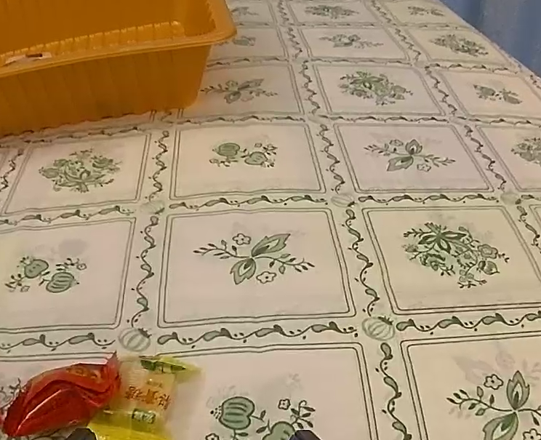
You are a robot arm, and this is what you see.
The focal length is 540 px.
(1) Estimate depth: the point at <54, 41>.
Solution: The point at <54, 41> sits about 18.3 inches away.
(2) Is it more than 8 inches from the camera to the point at <460, 108>? (Y/N)
Solution: Y
(3) Guess how far the point at <85, 33> is from the lens.
Solution: The camera is 18.4 inches from the point at <85, 33>.
(4) depth of the point at <437, 38>
Solution: Around 18.5 inches.
(5) Find the depth of the point at <364, 204>.
Solution: The camera is 11.2 inches from the point at <364, 204>.
(6) Estimate the distance that separates the point at <155, 228> and the point at <219, 240>.
Solution: About 1.3 inches.
(7) How far is the point at <437, 38> to the point at <460, 108>?
Solution: roughly 5.1 inches
(8) Checking: how far is the point at <219, 240> from my camera right now?
Solution: It's 10.3 inches away.
